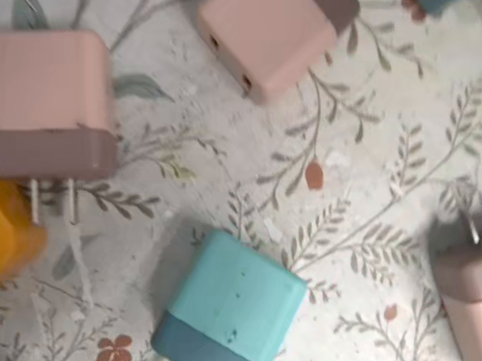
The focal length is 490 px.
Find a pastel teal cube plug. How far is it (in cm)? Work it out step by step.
Pixel: (220, 334)
Edge pixels: (180, 288), (283, 343)
Apparent span = sqrt((283 - 180)**2 + (343 - 288)**2) = 117 px
True span ~ 4.0 cm
Distance = focal length * true span / apparent span = 490 * 4.0 / 117 = 16.8 cm
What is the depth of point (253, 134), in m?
0.195
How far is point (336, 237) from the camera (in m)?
0.198
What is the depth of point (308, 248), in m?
0.198
